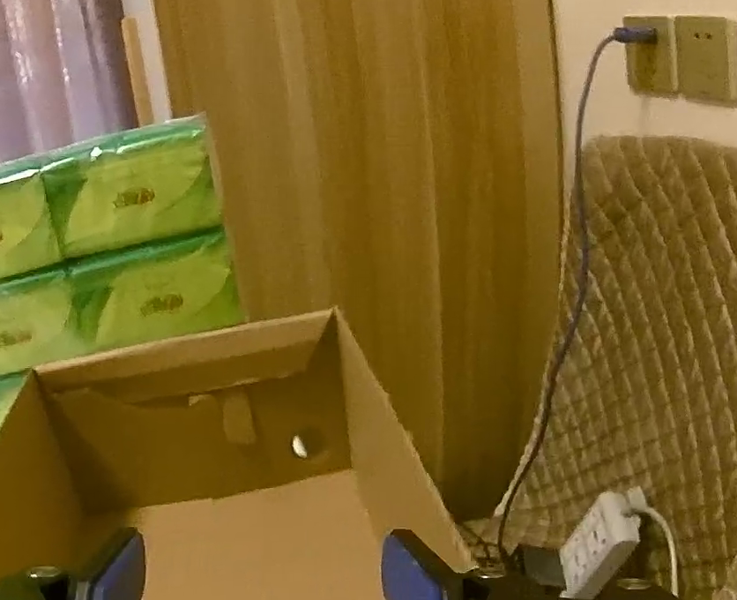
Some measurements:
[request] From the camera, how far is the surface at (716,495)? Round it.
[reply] 0.57 meters
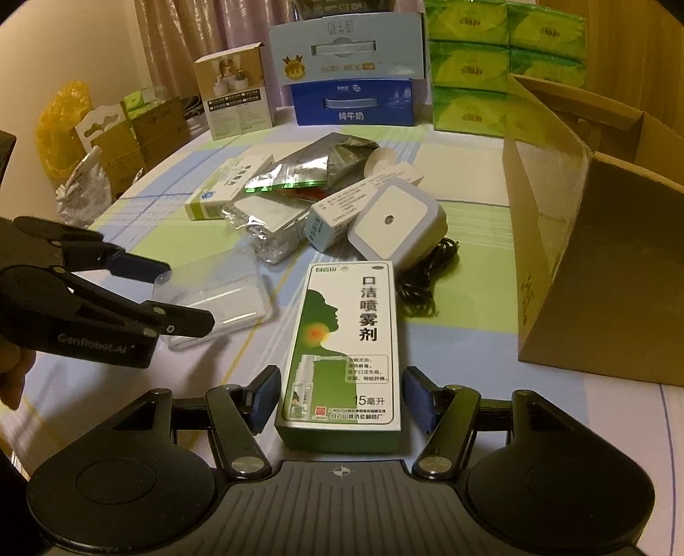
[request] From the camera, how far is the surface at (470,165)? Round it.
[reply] 0.37 meters
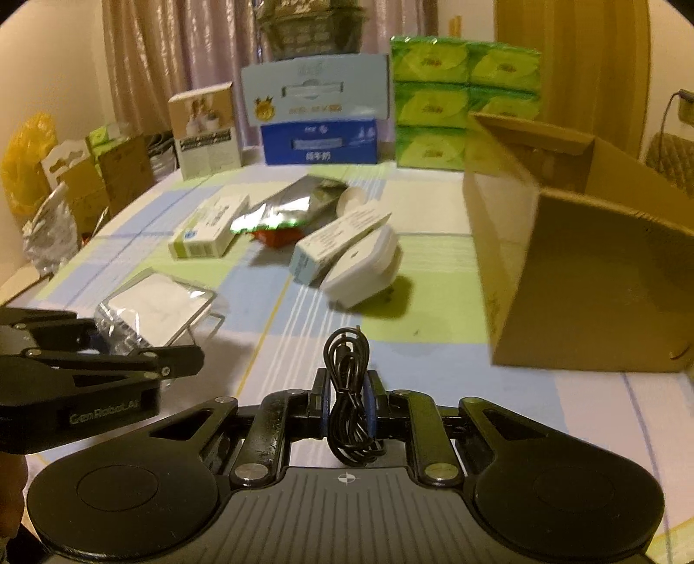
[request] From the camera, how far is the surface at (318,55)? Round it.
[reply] 0.46 meters
